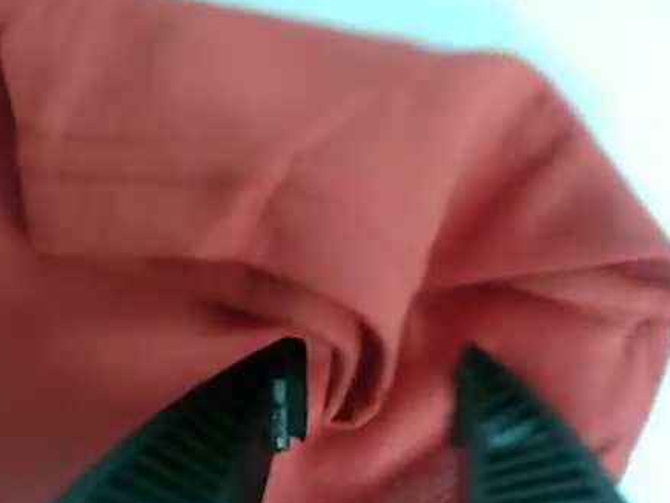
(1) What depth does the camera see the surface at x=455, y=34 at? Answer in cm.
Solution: ~13.1 cm
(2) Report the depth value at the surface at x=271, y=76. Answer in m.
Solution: ~0.128 m
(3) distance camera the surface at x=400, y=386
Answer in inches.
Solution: ~5.6 in
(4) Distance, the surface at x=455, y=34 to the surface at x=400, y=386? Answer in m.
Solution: ~0.070 m
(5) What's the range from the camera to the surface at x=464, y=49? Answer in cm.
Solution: ~13.1 cm
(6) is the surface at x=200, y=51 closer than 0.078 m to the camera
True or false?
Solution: false
